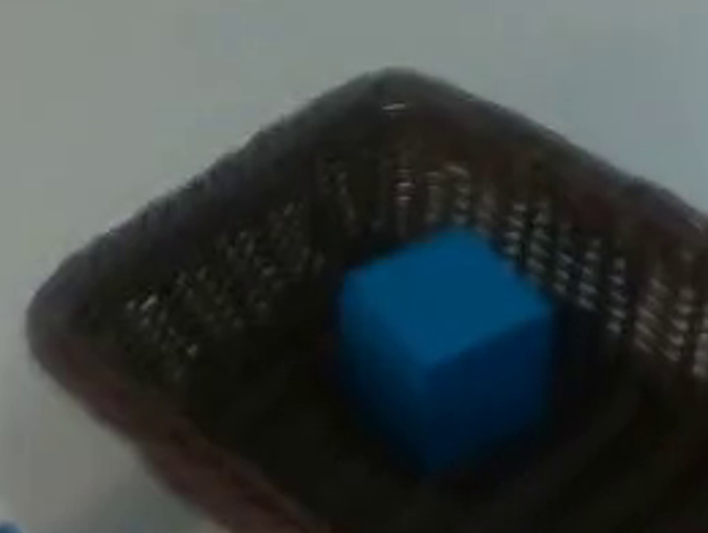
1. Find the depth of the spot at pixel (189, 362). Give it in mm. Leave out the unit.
575
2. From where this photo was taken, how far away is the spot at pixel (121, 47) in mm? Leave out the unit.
765
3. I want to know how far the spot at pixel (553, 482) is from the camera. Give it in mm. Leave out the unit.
547
